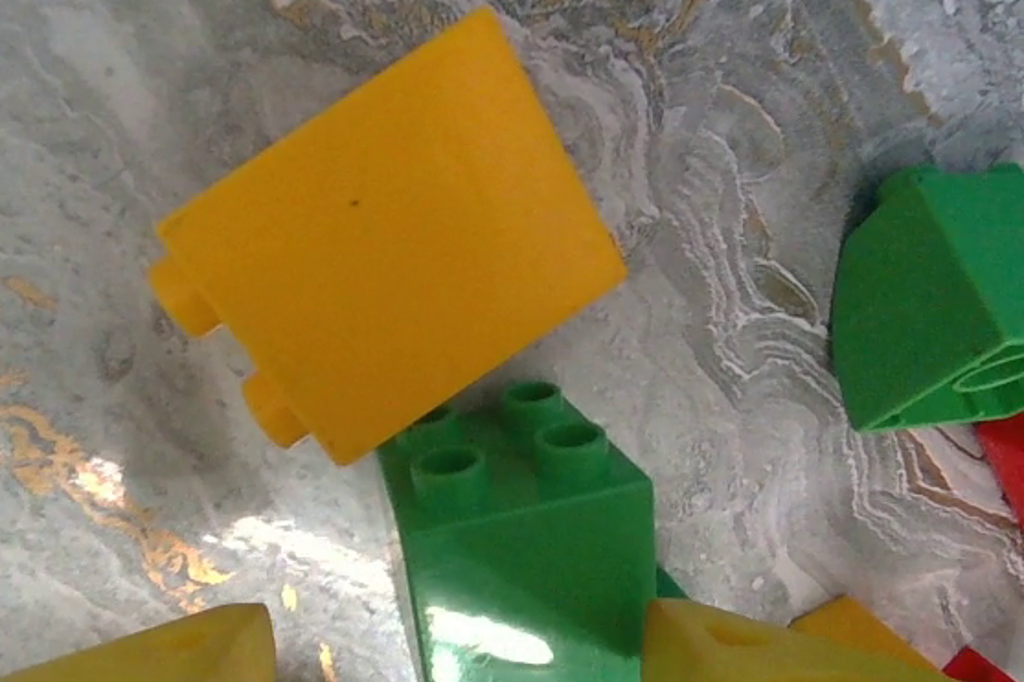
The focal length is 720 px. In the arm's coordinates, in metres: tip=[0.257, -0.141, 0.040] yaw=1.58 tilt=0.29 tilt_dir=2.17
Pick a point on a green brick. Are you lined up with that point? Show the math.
Green brick: at (519, 579)
Spot straight below the gripper: (454, 642)
Offset right in the image ≈ 0.006 m
Offset up in the image ≈ 0.012 m
Image right, in the arm's axes = (cos(yaw), sin(yaw)) = (cos(1.58), sin(1.58)) = (-0.009, 1.000)
Image up, in the arm's axes = (-sin(yaw), cos(yaw)) = (-1.000, -0.009)
Move = offset right × image right + offset up × image up = 0.006 × (-0.009, 1.000) + 0.012 × (-1.000, -0.009) = (-0.012, 0.006) m
Target = tip + move = (0.257, -0.141) + (-0.012, 0.006) = (0.245, -0.135) m
Length of the move = √((-0.012)² + 0.006²) = 0.013 m
Lined up (within 0.02 m)? 0.013 < 0.02, so yes
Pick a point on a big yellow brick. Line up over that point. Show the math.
Big yellow brick: at (392, 234)
Spot straight below the gripper: (454, 642)
Offset right in the image ≈ -0.008 m
Offset up in the image ≈ 0.053 m
Image right, in the arm's axes = (cos(yaw), sin(yaw)) = (cos(1.58), sin(1.58)) = (-0.009, 1.000)
Image up, in the arm's axes = (-sin(yaw), cos(yaw)) = (-1.000, -0.009)
Move = offset right × image right + offset up × image up = -0.008 × (-0.009, 1.000) + 0.053 × (-1.000, -0.009) = (-0.053, -0.008) m
Target = tip + move = (0.257, -0.141) + (-0.053, -0.008) = (0.204, -0.149) m
Length of the move = √((-0.053)² + (-0.008)²) = 0.054 m
Lined up already (within 0.02 m)? 0.054 ≥ 0.02, so no
